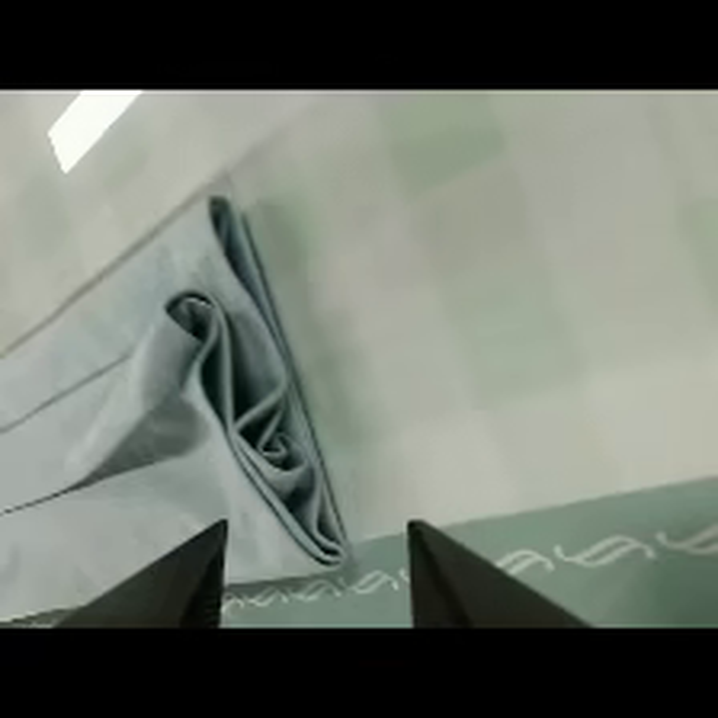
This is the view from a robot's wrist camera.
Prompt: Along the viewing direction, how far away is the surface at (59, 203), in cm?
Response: 42.0 centimetres

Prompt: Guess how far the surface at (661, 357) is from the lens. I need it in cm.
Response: 23.1 centimetres

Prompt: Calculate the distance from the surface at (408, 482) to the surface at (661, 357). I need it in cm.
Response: 11.3 centimetres

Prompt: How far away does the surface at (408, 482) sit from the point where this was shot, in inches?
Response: 12.1 inches

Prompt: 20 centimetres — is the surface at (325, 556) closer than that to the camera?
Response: nope

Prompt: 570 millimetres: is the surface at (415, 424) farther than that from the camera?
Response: nope

